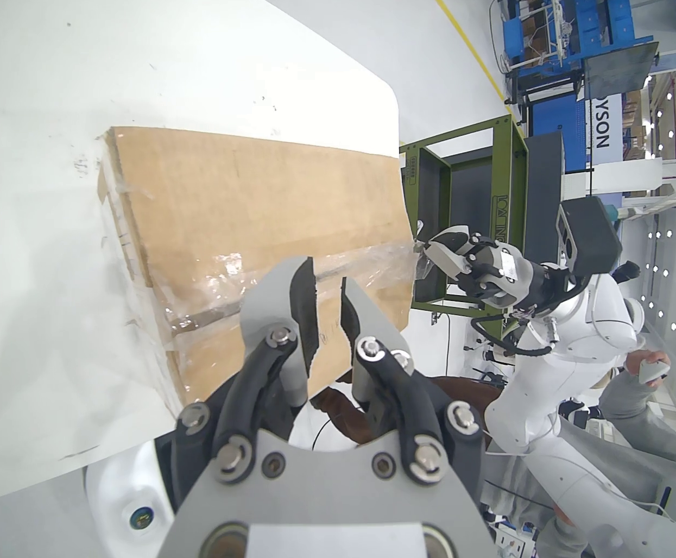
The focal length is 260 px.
Operator: How far does the closed cardboard box located at (255, 200) lie from the point of view of this shot?
Robot: 20.3cm
Operator: Pixel (488, 153) is how far from the camera?
Robot: 111.9cm
Operator: Farther one, pixel (465, 158) or pixel (258, 78)?
Robot: pixel (465, 158)
